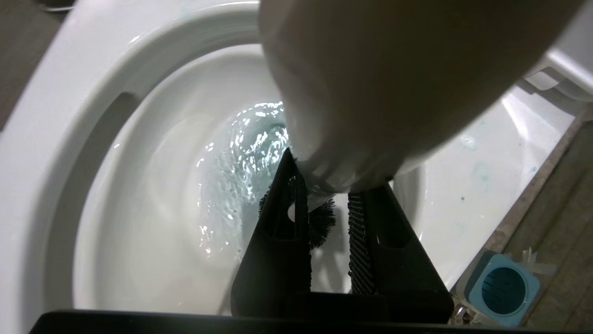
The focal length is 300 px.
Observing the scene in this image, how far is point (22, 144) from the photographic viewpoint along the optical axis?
23.8 cm

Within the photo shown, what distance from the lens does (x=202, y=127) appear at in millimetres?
365

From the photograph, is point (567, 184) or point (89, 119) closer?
point (89, 119)

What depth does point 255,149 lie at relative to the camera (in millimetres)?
430

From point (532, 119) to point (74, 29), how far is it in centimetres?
39.6

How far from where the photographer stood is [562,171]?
646 mm

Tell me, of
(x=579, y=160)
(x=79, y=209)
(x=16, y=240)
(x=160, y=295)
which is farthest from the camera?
(x=579, y=160)

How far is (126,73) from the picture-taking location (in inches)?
10.17

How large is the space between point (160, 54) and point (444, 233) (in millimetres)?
295

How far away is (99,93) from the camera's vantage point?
24.8cm

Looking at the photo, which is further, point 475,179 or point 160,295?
point 160,295

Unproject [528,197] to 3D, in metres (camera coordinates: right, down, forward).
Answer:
(0.507, 0.072, 0.648)

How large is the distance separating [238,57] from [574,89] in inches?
12.04

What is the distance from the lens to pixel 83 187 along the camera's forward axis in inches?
10.73

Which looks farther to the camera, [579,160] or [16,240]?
[579,160]

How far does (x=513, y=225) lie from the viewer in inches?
25.29

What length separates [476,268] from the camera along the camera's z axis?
0.526m

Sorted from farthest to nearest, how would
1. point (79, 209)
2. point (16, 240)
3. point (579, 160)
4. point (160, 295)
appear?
point (579, 160), point (160, 295), point (79, 209), point (16, 240)

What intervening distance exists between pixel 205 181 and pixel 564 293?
0.805 metres

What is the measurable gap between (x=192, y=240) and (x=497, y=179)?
339 mm

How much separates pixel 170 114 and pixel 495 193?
12.86 inches

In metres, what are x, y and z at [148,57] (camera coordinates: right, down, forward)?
(-0.130, -0.094, 0.265)

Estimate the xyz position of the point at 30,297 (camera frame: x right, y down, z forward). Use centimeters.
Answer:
(-21.1, 10.5, 23.7)
